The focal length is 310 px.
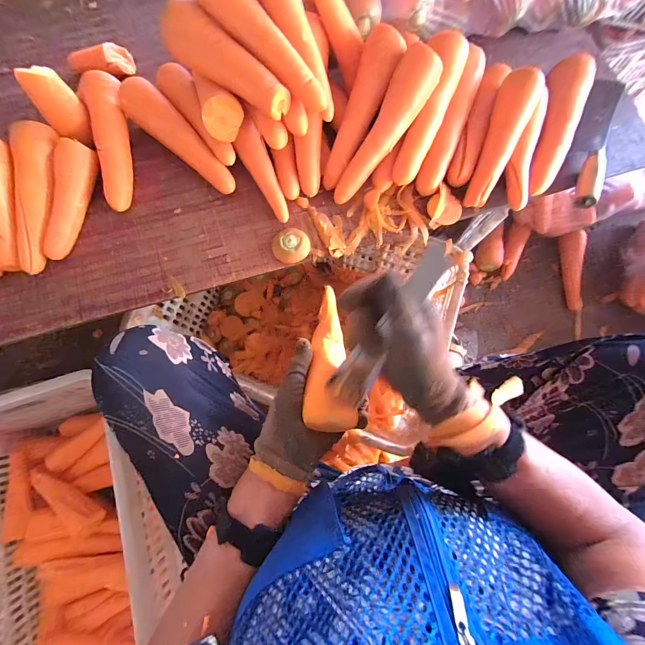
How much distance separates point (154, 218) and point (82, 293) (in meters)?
0.146

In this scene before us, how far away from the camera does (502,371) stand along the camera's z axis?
1.709 ft

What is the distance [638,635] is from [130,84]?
0.764 m

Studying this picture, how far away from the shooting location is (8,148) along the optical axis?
16.61 inches

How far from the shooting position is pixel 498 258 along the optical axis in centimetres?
78.5

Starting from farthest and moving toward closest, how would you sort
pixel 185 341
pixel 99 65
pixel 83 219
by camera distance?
pixel 99 65
pixel 83 219
pixel 185 341

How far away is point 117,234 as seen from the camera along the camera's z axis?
0.449m

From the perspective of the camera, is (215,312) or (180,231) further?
(215,312)

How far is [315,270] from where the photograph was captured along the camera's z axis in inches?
30.29

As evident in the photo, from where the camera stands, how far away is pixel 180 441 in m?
0.329

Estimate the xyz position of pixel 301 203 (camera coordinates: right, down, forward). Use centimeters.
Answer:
(-3.2, -18.3, 46.9)

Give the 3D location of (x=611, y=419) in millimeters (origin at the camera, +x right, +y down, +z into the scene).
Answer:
(330, 111, 349)

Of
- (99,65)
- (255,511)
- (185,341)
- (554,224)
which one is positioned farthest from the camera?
(554,224)

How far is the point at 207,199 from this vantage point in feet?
1.542

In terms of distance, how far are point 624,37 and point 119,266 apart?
1.060 metres

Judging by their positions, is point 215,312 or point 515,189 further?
point 215,312

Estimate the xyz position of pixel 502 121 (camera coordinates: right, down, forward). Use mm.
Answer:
(264, -295, 448)

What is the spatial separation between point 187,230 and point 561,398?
567mm

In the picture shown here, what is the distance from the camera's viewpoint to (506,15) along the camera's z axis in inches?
18.73

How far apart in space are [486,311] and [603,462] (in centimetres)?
50.2

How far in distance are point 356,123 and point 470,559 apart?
51.1 cm

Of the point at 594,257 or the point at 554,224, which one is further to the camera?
the point at 594,257

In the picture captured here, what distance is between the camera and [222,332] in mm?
750
